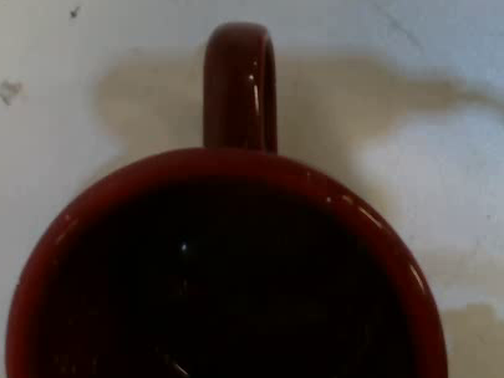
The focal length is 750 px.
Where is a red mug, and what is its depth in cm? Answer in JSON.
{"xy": [224, 260], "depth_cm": 25.2}
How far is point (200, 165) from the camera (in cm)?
15.9
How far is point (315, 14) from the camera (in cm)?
24.0
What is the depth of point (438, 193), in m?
0.244
